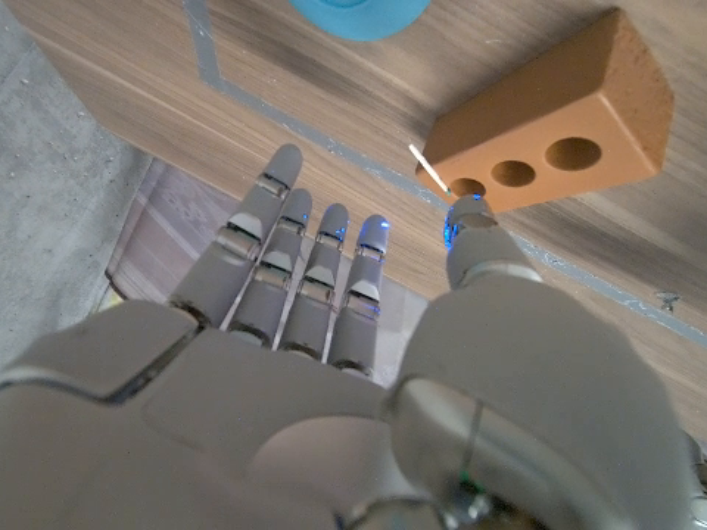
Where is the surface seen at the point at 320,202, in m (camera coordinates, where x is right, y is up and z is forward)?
(-0.042, 0.069, 0.394)

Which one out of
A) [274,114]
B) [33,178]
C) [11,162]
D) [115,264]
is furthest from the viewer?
[115,264]

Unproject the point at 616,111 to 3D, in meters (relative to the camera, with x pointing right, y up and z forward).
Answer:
(0.098, 0.054, 0.138)

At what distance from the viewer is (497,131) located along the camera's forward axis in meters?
0.168

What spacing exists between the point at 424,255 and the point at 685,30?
0.280m

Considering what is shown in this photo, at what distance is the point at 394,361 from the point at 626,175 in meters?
0.405

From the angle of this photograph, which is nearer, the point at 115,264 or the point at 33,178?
the point at 33,178

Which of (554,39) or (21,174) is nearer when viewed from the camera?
(554,39)

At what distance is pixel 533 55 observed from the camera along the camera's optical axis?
16.8cm

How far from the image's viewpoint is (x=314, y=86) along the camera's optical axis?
0.770 feet

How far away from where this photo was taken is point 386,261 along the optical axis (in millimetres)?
480

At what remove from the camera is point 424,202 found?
0.310m

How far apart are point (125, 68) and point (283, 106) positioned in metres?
0.176

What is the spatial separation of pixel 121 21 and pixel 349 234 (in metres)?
0.302

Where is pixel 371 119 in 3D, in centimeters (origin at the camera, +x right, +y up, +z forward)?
(1.2, 9.7, 24.3)

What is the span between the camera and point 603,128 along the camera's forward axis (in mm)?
145

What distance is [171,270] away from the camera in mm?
465

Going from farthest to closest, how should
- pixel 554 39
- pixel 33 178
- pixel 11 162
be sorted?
pixel 33 178
pixel 11 162
pixel 554 39

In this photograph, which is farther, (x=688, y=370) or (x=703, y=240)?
(x=688, y=370)

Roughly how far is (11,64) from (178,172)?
0.686 feet

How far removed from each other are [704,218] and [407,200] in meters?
0.188

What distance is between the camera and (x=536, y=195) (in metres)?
0.191

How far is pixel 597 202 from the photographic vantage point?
23.5cm
